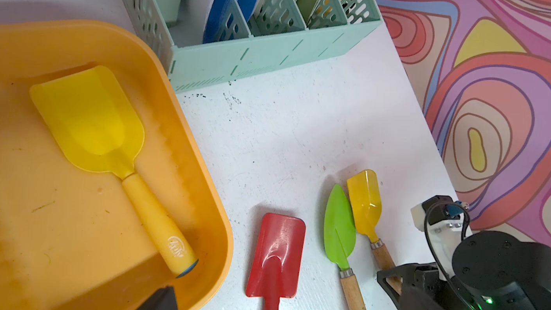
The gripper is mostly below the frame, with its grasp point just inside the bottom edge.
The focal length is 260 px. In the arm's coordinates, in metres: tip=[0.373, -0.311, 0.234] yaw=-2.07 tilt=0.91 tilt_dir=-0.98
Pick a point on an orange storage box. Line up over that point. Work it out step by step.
Orange storage box: at (51, 262)
Spot straight below the gripper: (187, 267)
Error right in the image ≈ -0.104 m
Error up in the image ≈ 0.006 m
Image right, in the arm's axes = (cos(yaw), sin(yaw)) = (cos(-2.07), sin(-2.07)) = (-0.479, -0.878)
Image up, in the arm's axes = (-sin(yaw), cos(yaw)) = (0.878, -0.479)
Move = error right × image right + error up × image up = -0.104 × (-0.479, -0.878) + 0.006 × (0.878, -0.479) = (0.055, 0.088) m
New position = tip + move = (0.373, -0.311) + (0.055, 0.088) = (0.428, -0.223) m
Length of the move = √(0.055² + 0.088²) = 0.104 m
Lined up to begin with (within 0.02 m)? 0.104 ≥ 0.02, so no
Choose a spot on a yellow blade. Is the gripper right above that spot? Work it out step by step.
Yellow blade: at (87, 112)
Spot straight below the gripper: (187, 267)
Error right in the image ≈ -0.098 m
Error up in the image ≈ 0.125 m
Image right, in the arm's axes = (cos(yaw), sin(yaw)) = (cos(-2.07), sin(-2.07)) = (-0.479, -0.878)
Image up, in the arm's axes = (-sin(yaw), cos(yaw)) = (0.878, -0.479)
Move = error right × image right + error up × image up = -0.098 × (-0.479, -0.878) + 0.125 × (0.878, -0.479) = (0.157, 0.026) m
New position = tip + move = (0.373, -0.311) + (0.157, 0.026) = (0.530, -0.285) m
Length of the move = √(0.157² + 0.026²) = 0.159 m
Lined up (within 0.02 m)? 0.159 ≥ 0.02, so no
